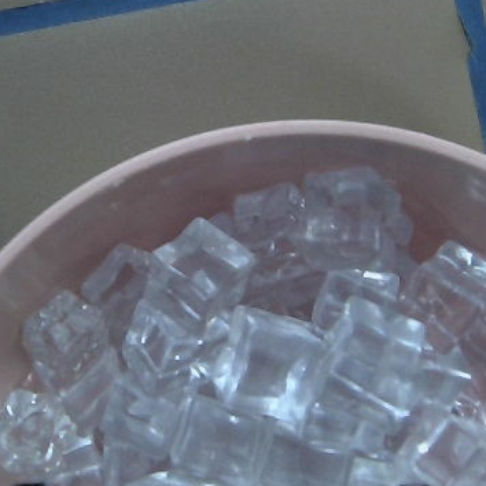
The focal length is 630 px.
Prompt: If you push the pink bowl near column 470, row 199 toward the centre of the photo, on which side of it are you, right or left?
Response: Right

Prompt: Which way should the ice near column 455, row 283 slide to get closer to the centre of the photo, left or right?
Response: Left

